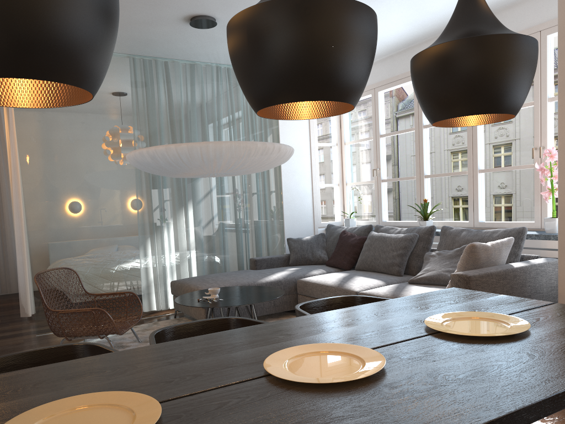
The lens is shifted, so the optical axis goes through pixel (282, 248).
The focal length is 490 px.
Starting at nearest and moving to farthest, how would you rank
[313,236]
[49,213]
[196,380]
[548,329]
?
[196,380] < [548,329] < [49,213] < [313,236]

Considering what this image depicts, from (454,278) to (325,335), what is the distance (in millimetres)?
1700

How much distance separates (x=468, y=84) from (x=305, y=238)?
4275 mm

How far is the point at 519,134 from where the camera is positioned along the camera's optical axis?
57269 mm

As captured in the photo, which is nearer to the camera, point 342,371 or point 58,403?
point 58,403

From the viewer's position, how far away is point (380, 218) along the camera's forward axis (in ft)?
19.5

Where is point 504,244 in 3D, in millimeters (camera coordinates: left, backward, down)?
(-1555, -3417, -27)

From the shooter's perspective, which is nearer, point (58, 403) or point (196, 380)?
point (58, 403)

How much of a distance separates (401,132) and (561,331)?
13.9ft

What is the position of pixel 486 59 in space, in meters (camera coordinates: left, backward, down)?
(-0.63, -1.50, -0.58)

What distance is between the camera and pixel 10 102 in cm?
112

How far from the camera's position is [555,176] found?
3853 mm

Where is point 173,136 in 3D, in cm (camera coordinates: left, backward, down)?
(119, -535, -123)

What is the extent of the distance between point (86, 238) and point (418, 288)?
3278mm

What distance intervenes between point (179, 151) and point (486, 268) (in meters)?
2.34

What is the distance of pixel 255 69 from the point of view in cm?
123

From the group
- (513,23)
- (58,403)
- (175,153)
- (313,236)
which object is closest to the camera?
(58,403)

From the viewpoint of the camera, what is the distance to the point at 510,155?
58.3m

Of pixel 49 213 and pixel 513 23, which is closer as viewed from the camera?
pixel 513 23

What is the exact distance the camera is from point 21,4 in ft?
2.75

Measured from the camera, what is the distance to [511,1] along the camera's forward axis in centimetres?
420

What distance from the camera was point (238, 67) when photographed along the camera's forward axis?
1.28 meters

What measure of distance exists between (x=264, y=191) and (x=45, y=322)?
2.79 metres
